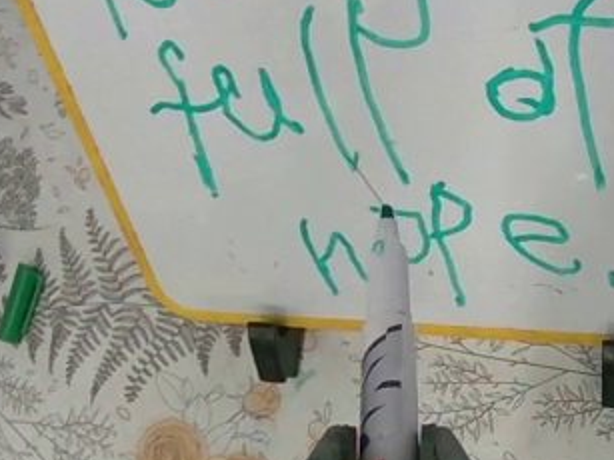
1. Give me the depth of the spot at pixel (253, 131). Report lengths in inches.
13.0 in
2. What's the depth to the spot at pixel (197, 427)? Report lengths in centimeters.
41.9 cm
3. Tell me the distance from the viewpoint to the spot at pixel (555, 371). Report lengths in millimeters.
354 mm
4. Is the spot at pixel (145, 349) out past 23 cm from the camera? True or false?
true
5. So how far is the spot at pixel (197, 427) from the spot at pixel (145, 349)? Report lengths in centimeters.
5.0 cm
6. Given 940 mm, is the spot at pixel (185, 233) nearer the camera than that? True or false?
true
